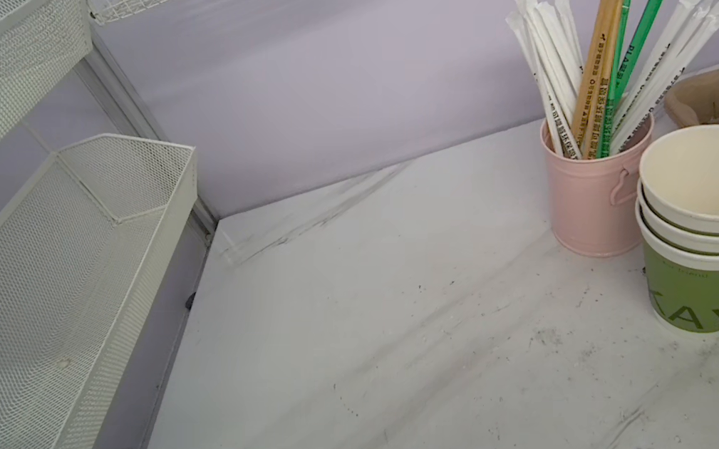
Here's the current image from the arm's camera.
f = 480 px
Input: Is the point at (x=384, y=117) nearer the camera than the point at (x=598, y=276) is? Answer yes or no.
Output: no
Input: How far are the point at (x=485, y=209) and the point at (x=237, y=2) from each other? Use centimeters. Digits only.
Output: 37.8
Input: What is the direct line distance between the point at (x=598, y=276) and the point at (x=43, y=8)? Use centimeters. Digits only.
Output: 49.9
